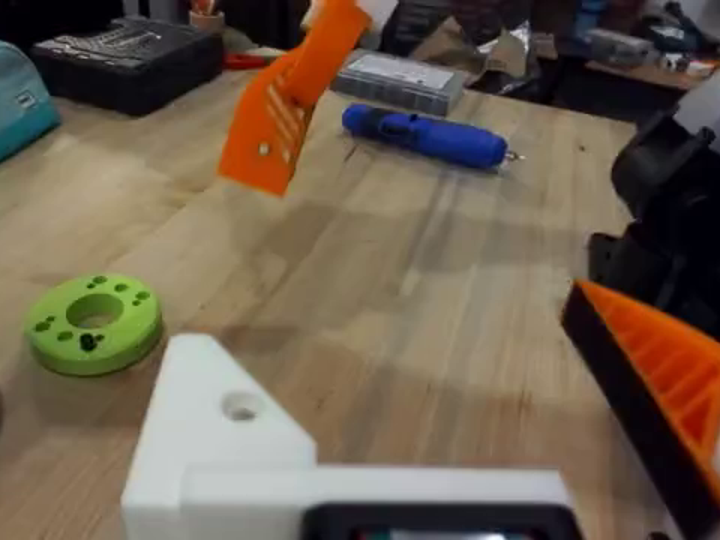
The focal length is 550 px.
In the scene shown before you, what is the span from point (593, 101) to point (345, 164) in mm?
1234

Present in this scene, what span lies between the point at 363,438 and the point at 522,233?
31.2 cm

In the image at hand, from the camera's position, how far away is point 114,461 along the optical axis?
0.986 ft

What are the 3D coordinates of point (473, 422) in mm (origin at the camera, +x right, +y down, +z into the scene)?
(73, 99, 363)

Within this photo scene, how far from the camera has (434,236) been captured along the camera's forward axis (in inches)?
21.22

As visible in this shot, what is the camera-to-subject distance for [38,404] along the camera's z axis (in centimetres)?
32.2

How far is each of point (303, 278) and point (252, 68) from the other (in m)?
0.55

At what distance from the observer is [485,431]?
358 millimetres

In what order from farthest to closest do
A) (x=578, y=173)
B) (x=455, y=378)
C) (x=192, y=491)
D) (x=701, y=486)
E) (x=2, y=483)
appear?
(x=578, y=173) → (x=455, y=378) → (x=2, y=483) → (x=701, y=486) → (x=192, y=491)

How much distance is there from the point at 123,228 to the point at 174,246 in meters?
0.06

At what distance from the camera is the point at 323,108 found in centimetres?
77.5

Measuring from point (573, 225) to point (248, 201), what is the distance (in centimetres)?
33.8

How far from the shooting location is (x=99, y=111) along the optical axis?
2.213 ft

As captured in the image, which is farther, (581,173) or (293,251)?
(581,173)

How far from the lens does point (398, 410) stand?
0.36 meters

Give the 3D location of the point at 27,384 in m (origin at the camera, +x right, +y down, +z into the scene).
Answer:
(-0.212, 0.073, 0.332)

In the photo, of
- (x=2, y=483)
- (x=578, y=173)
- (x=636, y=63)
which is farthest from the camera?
(x=636, y=63)

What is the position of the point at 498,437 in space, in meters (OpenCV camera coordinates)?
(0.088, 0.107, 0.356)

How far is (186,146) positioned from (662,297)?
50.0cm

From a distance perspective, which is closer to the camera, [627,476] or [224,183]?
[627,476]

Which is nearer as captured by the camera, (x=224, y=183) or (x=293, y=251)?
(x=293, y=251)

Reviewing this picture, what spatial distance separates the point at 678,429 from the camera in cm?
15.6

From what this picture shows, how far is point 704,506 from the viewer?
6.10 inches
